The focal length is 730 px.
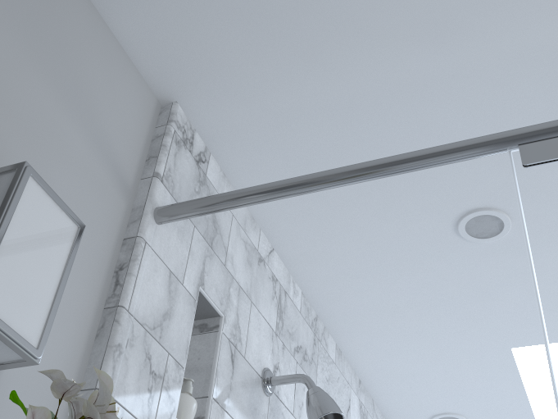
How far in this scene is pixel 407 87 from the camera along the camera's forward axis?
162 centimetres

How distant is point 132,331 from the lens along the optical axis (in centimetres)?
532

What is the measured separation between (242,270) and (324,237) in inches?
28.9

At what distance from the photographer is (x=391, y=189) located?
19.3 feet

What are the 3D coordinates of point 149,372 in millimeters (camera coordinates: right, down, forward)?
(-902, 1134, 5140)

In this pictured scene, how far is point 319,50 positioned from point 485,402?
4672mm

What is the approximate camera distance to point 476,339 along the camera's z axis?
5.56 meters

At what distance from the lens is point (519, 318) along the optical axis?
5.43 m

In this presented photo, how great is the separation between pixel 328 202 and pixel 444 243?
1.00 m

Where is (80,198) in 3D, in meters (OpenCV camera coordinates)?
(-0.37, -0.02, 1.35)

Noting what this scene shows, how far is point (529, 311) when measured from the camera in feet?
17.7

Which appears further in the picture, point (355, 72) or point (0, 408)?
point (355, 72)

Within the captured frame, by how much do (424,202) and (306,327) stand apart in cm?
137

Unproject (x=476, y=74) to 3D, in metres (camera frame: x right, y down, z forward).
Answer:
(0.43, -0.30, 1.57)

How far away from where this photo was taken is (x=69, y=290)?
1.27 meters

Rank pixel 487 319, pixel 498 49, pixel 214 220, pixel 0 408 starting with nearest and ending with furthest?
pixel 0 408, pixel 498 49, pixel 487 319, pixel 214 220

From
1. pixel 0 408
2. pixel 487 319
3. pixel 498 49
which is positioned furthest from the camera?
pixel 487 319

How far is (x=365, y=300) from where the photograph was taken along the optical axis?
586cm

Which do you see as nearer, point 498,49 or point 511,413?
point 498,49

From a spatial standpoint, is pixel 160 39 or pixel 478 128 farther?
pixel 478 128

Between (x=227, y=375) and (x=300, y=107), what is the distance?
12.8ft

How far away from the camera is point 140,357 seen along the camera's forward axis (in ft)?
17.1

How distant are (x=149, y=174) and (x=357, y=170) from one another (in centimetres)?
47
